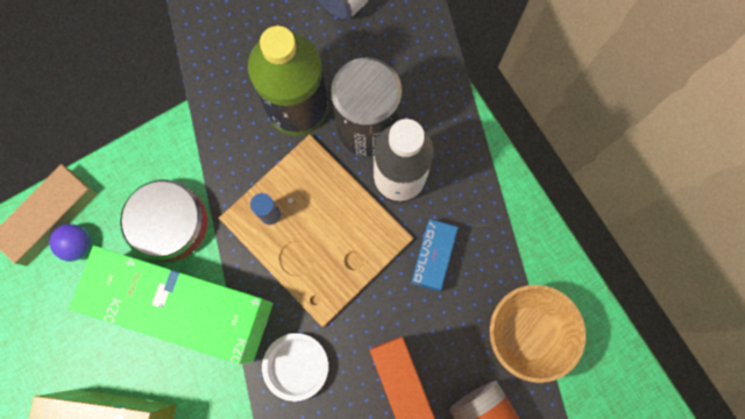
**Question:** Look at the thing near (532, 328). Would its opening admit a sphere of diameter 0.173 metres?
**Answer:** No

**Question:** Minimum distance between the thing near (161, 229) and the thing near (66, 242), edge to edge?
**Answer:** 0.037 metres

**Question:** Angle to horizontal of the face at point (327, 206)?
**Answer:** 0°

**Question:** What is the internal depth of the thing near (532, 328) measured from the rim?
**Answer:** 0.037 metres

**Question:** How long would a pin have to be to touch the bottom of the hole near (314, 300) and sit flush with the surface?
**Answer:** 0.007 metres

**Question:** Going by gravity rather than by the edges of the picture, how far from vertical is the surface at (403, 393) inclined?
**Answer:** 90°

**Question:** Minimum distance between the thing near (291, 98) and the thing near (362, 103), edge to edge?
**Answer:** 0.015 metres

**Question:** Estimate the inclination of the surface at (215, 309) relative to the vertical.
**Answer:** 90°

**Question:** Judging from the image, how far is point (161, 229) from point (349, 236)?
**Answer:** 0.195 metres

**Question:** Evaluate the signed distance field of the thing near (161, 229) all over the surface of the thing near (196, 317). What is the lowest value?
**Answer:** 0.005 metres

